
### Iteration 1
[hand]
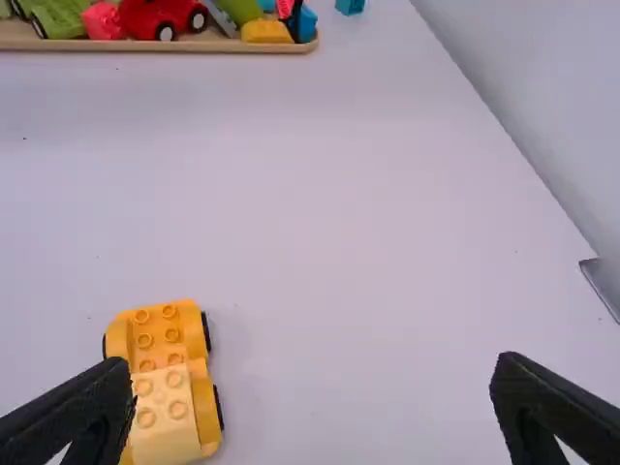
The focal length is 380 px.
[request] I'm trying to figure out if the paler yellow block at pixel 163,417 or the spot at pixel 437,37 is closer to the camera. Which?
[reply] paler yellow block at pixel 163,417
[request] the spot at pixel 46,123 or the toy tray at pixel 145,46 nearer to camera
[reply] spot at pixel 46,123

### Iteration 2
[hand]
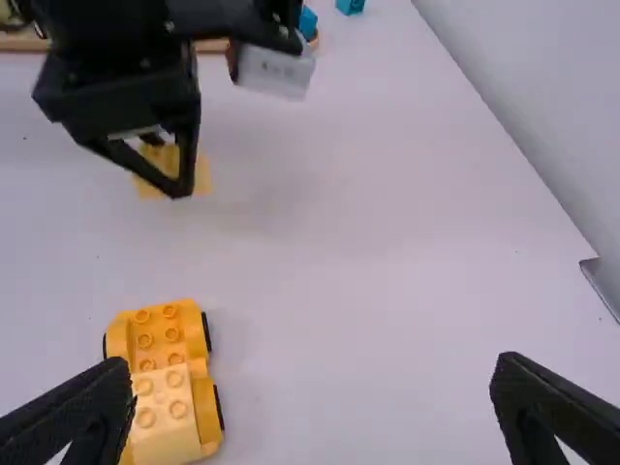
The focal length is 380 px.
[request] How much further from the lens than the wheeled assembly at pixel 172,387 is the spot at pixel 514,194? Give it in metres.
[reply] 0.190
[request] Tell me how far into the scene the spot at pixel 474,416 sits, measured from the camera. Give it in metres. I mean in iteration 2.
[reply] 0.259
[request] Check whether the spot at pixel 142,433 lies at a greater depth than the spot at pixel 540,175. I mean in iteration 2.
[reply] nope

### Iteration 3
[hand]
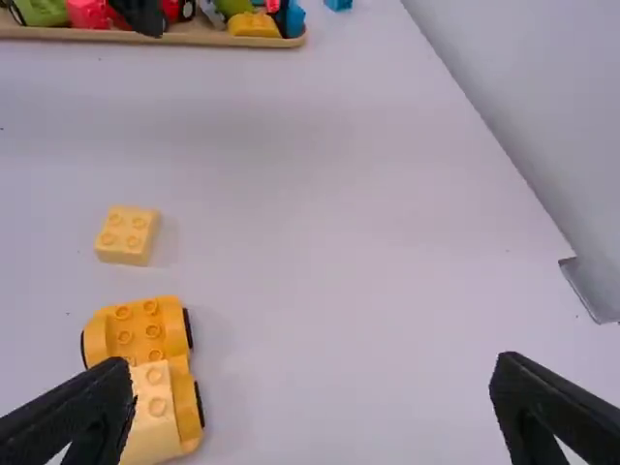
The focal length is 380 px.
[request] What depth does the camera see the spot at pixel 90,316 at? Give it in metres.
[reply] 0.251
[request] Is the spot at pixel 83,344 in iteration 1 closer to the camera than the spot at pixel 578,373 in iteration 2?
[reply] yep
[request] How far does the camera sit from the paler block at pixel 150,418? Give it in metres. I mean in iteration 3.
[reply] 0.193

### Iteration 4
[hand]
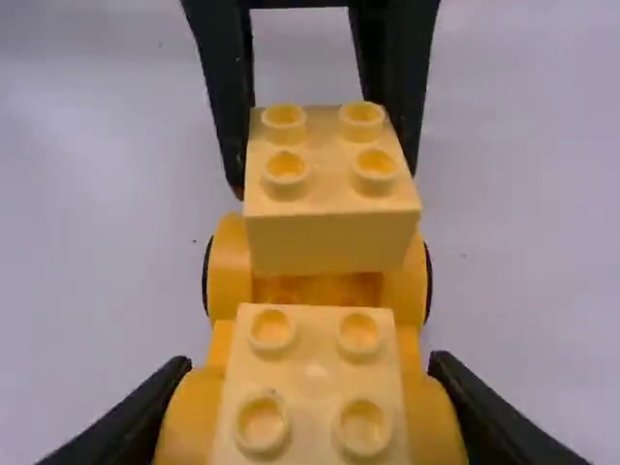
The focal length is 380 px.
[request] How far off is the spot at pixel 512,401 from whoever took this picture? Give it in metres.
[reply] 0.103
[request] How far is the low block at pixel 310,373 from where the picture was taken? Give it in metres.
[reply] 0.067
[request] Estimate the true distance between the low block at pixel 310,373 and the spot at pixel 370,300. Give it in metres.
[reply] 0.034
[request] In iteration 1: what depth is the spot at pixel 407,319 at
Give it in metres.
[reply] 0.292
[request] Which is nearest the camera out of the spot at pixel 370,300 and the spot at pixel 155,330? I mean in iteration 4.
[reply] spot at pixel 370,300
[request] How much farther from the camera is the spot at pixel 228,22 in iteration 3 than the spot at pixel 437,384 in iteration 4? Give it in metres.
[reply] 0.376
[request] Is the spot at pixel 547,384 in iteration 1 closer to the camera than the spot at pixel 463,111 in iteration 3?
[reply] yep
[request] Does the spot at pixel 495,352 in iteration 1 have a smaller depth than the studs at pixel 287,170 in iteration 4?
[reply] nope
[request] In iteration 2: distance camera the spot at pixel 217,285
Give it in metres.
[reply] 0.283
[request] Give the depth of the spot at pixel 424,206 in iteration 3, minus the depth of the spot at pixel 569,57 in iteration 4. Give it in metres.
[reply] 0.124
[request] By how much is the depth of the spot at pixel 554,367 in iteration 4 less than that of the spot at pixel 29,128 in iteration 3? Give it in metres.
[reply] 0.215
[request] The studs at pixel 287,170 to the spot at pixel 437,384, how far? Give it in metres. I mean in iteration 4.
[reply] 0.052
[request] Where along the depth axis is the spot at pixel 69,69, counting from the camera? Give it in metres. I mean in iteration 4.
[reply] 0.241
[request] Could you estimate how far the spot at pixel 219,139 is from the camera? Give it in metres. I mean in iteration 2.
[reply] 0.365
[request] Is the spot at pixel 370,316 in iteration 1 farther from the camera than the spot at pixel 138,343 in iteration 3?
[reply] yep
